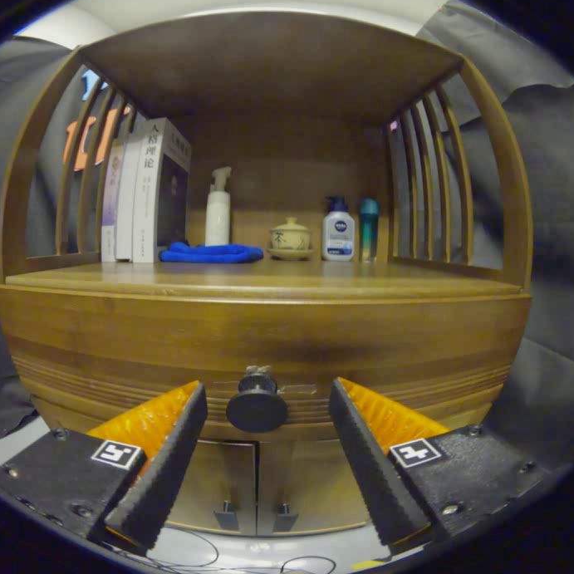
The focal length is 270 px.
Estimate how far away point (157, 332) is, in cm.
17.6
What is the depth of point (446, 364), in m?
0.185
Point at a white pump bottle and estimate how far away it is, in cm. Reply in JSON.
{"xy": [218, 209], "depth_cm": 47.4}
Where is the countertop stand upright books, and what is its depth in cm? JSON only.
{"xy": [147, 192], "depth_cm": 35.0}
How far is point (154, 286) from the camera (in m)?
0.183
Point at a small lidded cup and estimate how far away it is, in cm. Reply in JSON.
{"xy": [291, 236], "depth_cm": 45.4}
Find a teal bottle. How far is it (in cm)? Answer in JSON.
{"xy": [370, 228], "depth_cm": 51.8}
